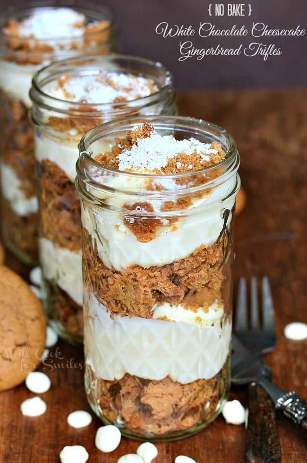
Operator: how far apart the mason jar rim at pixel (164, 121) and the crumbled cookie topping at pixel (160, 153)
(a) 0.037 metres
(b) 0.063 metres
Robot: a
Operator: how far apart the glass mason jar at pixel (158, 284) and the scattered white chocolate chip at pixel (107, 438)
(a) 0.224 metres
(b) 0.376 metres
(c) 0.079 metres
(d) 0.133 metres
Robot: c
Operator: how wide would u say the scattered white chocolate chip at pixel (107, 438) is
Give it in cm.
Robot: 1.3 centimetres
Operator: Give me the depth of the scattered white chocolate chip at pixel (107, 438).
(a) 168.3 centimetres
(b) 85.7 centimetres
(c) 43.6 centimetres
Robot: c
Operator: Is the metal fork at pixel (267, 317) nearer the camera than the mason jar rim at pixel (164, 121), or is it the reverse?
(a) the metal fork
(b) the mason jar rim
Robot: b
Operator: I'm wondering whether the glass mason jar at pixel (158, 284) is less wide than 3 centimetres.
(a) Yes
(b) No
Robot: b
